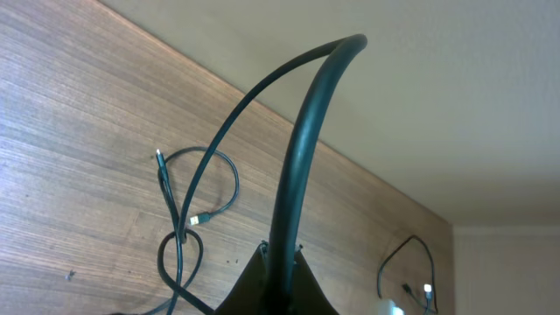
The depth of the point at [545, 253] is 749 mm.
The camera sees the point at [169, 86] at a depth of 488 mm.
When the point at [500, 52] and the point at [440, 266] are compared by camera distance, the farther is the point at [440, 266].
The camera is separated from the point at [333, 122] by 603 mm.
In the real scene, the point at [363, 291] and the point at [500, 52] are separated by 536 mm, point to point.
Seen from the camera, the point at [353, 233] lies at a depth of 674 mm.
